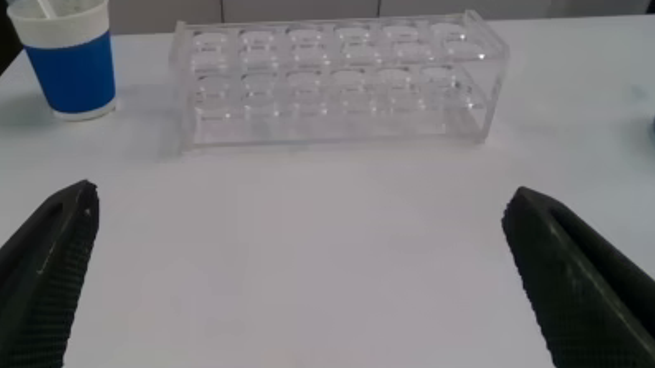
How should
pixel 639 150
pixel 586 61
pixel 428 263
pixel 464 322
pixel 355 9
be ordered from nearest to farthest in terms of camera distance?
pixel 464 322 → pixel 428 263 → pixel 639 150 → pixel 586 61 → pixel 355 9

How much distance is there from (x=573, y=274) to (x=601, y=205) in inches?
12.23

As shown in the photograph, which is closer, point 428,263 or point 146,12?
point 428,263

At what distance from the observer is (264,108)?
40.1 cm

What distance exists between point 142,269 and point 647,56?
0.519m

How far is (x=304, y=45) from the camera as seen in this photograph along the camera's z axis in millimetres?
405

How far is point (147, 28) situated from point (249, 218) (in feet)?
3.444

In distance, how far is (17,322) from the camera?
7.2 cm

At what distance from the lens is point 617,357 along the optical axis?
0.086 m

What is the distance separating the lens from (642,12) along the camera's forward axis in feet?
4.446

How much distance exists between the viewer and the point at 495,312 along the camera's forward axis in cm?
29.8

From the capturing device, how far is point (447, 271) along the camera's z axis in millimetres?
320

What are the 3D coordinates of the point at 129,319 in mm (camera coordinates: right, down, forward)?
(-108, 74, 276)

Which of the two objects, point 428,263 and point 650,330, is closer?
point 650,330

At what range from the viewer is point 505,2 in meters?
1.228

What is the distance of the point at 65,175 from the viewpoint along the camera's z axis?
376 mm

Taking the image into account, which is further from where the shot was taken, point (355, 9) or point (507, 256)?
point (355, 9)

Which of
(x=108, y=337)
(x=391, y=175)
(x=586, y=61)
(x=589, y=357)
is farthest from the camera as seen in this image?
(x=586, y=61)

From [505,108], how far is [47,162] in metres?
0.378

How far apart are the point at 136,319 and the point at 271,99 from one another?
0.192 m

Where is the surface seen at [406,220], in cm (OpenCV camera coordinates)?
(5.0, 2.4, 35.5)

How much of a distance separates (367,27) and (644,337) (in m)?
0.379

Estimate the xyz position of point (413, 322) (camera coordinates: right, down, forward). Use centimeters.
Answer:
(4.5, 7.4, 28.9)
